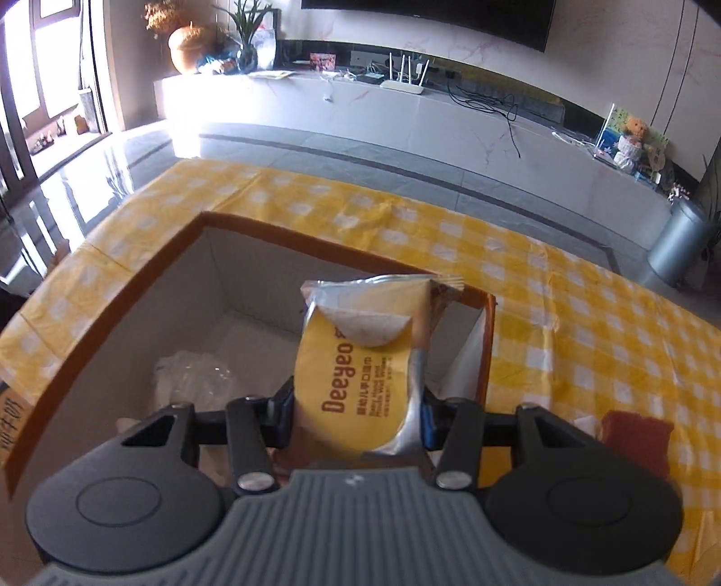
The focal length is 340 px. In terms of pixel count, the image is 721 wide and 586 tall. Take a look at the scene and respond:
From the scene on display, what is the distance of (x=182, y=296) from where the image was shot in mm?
227

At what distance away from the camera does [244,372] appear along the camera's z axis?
263mm

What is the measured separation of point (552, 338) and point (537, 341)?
0.02 metres

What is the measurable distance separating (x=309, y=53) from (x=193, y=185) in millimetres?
1607

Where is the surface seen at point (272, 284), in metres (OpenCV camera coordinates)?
(-0.064, -0.015, 0.252)

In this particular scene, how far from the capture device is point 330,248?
209 millimetres

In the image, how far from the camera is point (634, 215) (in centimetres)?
121.2

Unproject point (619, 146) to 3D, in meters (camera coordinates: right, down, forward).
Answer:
(1.303, -0.776, 1.148)

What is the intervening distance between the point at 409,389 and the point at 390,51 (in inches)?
71.88

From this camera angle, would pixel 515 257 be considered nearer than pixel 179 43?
Yes

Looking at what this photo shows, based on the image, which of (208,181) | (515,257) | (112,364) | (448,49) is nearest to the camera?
(112,364)

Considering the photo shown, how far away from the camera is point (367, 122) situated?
1.46 m

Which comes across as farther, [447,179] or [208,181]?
[447,179]

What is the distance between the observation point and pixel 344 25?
1.31 meters

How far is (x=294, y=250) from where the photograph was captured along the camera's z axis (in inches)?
8.65

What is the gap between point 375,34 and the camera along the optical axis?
1.31 metres

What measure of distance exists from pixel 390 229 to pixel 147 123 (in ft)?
7.58

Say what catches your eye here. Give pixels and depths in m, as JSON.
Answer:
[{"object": "yellow wipes packet", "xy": [361, 365], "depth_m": 0.114}, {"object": "desk", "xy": [586, 316], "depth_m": 0.345}, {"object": "open cardboard box", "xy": [135, 289], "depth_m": 0.177}]
